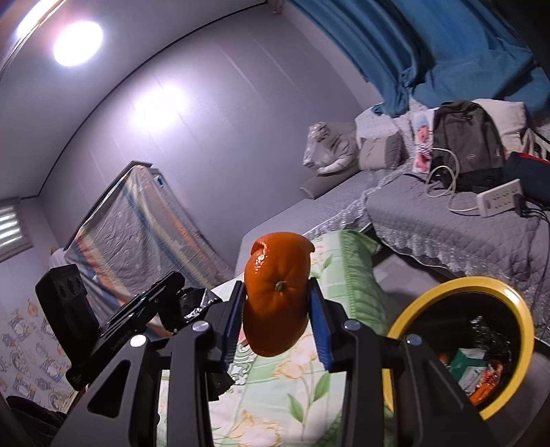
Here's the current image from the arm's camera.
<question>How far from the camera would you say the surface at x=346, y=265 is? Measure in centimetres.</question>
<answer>Roughly 52.9 centimetres.</answer>
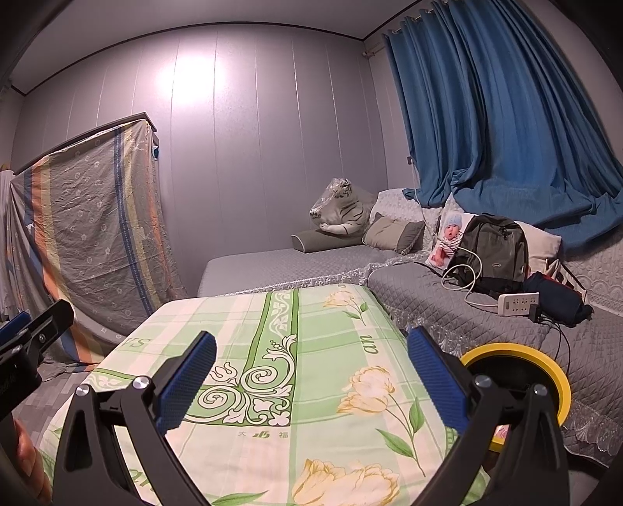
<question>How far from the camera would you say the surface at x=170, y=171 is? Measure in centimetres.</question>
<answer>Roughly 167.6 centimetres.</answer>
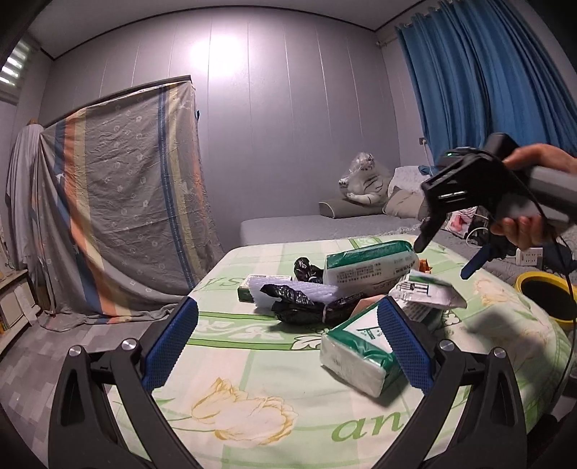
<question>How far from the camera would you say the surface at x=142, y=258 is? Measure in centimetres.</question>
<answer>Roughly 129.4 centimetres.</answer>
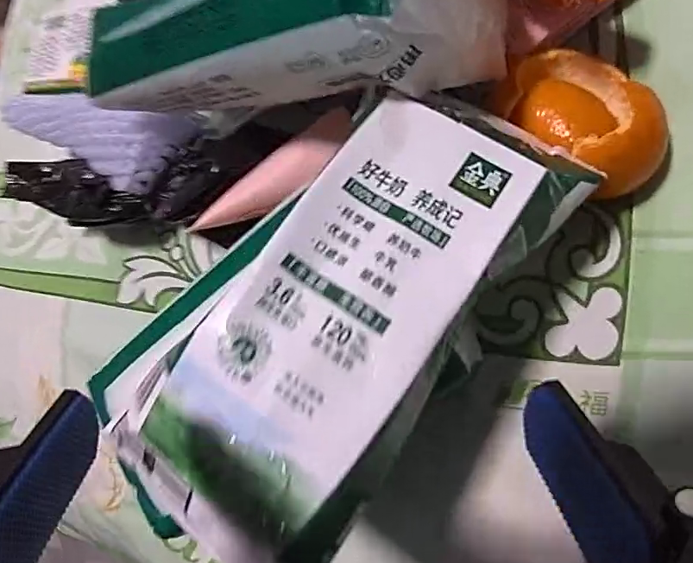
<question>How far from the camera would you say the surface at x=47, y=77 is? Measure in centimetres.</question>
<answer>Roughly 31.5 centimetres.</answer>
